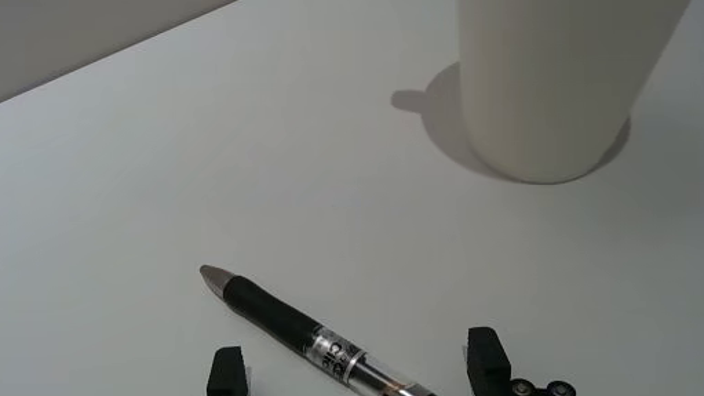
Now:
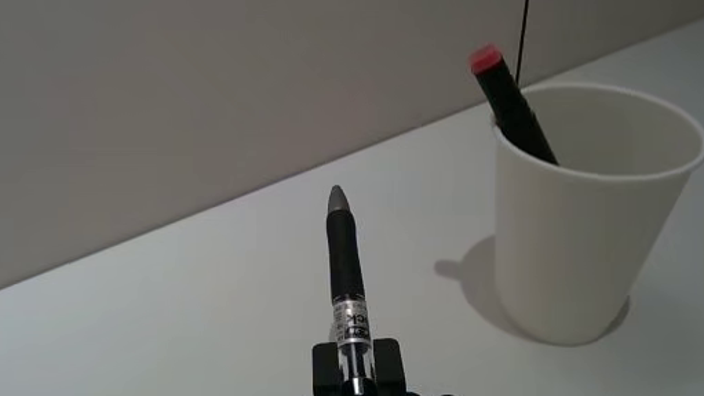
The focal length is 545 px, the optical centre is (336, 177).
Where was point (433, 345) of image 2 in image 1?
[382, 192]
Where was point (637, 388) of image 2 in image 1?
[633, 228]
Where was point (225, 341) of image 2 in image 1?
[129, 203]
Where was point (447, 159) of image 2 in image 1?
out of view
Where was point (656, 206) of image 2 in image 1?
out of view
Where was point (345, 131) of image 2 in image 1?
out of view
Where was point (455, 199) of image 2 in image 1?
[420, 18]
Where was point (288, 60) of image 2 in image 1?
out of view
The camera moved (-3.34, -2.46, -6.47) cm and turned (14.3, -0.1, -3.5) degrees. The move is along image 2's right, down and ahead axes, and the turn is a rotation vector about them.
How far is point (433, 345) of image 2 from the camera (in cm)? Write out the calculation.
Same point in image 1: (382, 192)
Lens distortion: small
Corrected for the turn = (382, 192) rotated by (-14.3, 0.1, 3.5) degrees = (379, 335)
Parallax in x = 379 - 433 = -54 px
Pixels from centre = 379 - 336 = 43 px
Depth = (focal length * move right - pixels from centre * move ahead) / parallax = (545 * (-3.34) - 43 * (-6.47)) / (-54) = (-1820.3 - (-278.21)) / (-54) = -1542.09 / (-54) = 28.6 cm
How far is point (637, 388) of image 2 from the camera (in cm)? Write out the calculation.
Same point in image 1: (633, 228)
Lens distortion: small
Corrected for the turn = (633, 228) rotated by (-14.3, 0.1, 3.5) degrees = (644, 391)
Parallax in x = 644 - 637 = 7 px, too small to triangulate
Depth ≈ 26.1 cm
